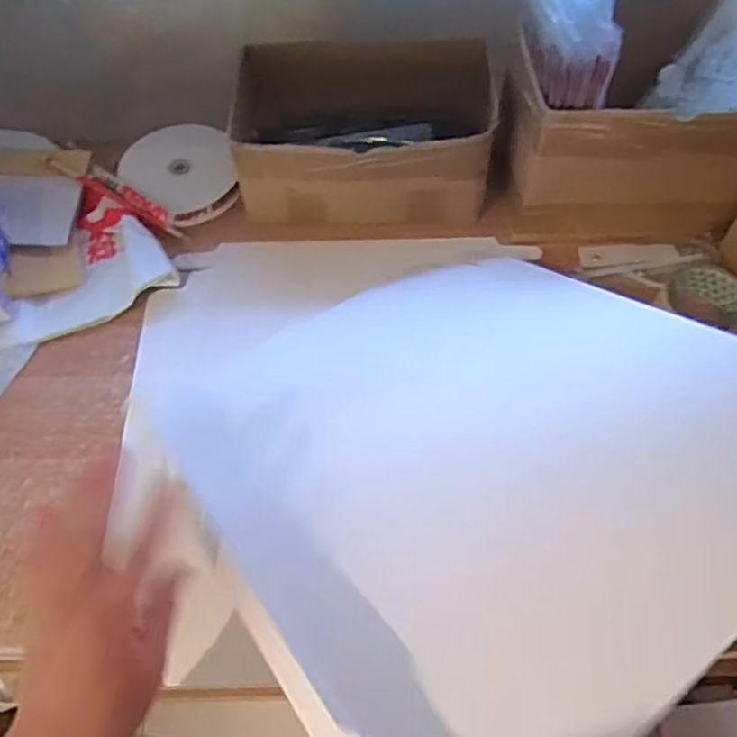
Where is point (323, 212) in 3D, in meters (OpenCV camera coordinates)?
(-0.049, -0.172, 0.702)

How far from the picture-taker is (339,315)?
0.616m

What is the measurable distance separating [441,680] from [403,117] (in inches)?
22.88

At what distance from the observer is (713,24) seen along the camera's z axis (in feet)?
2.067

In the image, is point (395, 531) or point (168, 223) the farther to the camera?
point (168, 223)

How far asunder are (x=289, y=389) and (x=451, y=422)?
5.81 inches

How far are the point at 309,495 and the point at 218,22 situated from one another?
65.7 centimetres

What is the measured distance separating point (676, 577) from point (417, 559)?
5.70 inches

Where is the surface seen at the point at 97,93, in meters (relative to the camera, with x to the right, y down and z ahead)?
(-0.362, -0.368, 0.853)

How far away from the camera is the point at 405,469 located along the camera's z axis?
0.454 metres

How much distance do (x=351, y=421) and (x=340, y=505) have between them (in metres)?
0.088

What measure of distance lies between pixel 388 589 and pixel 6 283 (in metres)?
0.529

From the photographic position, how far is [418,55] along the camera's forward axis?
0.678 metres

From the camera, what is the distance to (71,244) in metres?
0.700

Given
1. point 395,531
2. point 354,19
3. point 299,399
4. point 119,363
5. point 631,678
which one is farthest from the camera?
point 354,19

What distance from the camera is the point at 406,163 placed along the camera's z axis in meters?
0.636

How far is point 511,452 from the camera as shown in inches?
17.69

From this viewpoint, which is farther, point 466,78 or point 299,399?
point 466,78

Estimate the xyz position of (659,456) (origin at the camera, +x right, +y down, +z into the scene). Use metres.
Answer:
(0.185, 0.056, 0.408)

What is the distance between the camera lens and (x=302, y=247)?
691 mm

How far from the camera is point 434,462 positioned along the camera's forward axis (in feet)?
1.492

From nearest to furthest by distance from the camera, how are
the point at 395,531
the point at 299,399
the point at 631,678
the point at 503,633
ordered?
the point at 631,678 < the point at 503,633 < the point at 395,531 < the point at 299,399

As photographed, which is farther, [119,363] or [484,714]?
[119,363]
